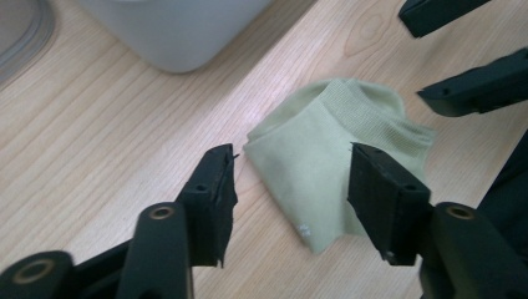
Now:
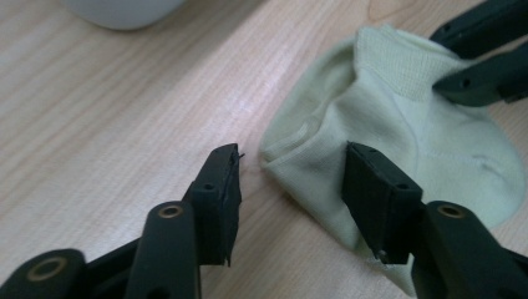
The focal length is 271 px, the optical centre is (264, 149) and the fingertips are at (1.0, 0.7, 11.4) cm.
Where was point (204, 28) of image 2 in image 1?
[232, 67]
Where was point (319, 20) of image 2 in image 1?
[310, 57]
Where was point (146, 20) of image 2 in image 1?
[195, 67]
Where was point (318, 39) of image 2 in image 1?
[309, 71]
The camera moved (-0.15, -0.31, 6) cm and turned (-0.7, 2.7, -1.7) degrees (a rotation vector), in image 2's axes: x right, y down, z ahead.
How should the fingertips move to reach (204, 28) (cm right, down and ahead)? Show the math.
Same point in image 1: (232, 67)
Lens distortion: small
Corrected for the turn = (232, 67) rotated by (0.7, -2.7, 1.7) degrees = (221, 62)
Shift in y = 62 - 28 = 34 px
Pixels from centre = 62 - 149 = -87 px
Depth = (focal length * move down - pixels from centre * move ahead) / shift = (271 * (-0.31) - (-87) * 6) / 34 = (-84.01 - (-522)) / 34 = 437.99 / 34 = 12.9 cm
Right of the camera = (x - centre x) * depth / focal length = (204 - 264) * 12.9 / 271 = -2.9 cm
Down from the camera = (y - centre y) * depth / focal length = (28 - 149) * 12.9 / 271 = -5.8 cm
From the fingertips = (right, down, depth) - fingertips = (-2.9, -5.8, 12.9) - (1.0, 0.7, 11.4) = (-3.9, -6.5, 1.5) cm
Between the fingers? no
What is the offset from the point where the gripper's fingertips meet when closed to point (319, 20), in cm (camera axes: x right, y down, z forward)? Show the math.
Same point in image 1: (310, 57)
Lens distortion: small
Corrected for the turn = (310, 57) rotated by (0.7, -2.7, 1.7) degrees = (300, 55)
Shift in y = 55 - 20 = 35 px
Pixels from centre = 55 - 149 = -94 px
Depth = (focal length * move down - pixels from centre * move ahead) / shift = (271 * (-0.31) - (-94) * 6) / 35 = (-84.01 - (-564)) / 35 = 479.99 / 35 = 13.7 cm
Right of the camera = (x - centre x) * depth / focal length = (319 - 264) * 13.7 / 271 = 2.8 cm
Down from the camera = (y - centre y) * depth / focal length = (20 - 149) * 13.7 / 271 = -6.5 cm
From the fingertips = (right, down, depth) - fingertips = (2.8, -6.5, 13.7) - (1.0, 0.7, 11.4) = (1.8, -7.2, 2.3) cm
Between the fingers? no
